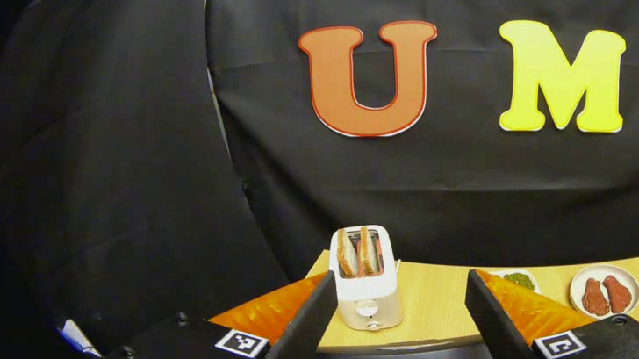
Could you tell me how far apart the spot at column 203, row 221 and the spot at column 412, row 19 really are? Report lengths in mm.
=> 770 mm
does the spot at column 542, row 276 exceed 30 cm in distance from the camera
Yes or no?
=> yes
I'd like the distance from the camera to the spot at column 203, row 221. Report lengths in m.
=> 0.731 m
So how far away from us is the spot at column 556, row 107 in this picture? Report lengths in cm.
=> 42.8 cm
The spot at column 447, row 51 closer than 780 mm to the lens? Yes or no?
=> yes
